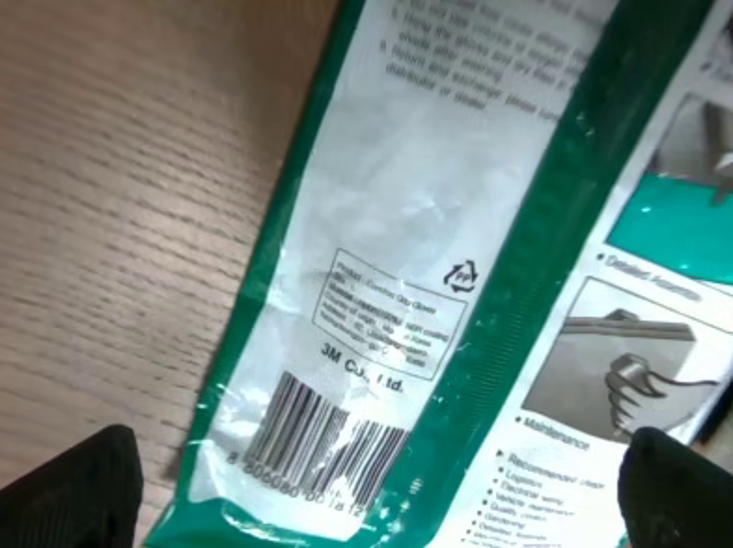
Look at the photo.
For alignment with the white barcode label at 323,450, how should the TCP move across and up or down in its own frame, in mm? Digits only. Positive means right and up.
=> (-13, -47)
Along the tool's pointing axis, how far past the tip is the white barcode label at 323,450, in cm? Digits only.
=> 4.9
